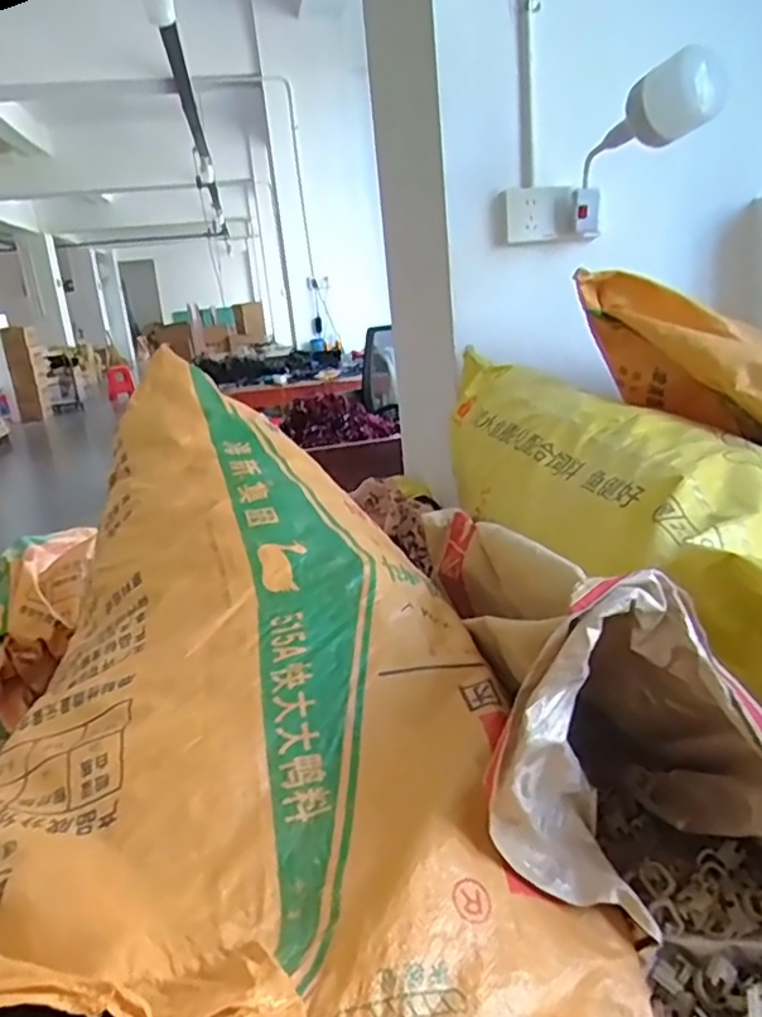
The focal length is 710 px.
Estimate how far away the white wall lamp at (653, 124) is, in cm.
104.2
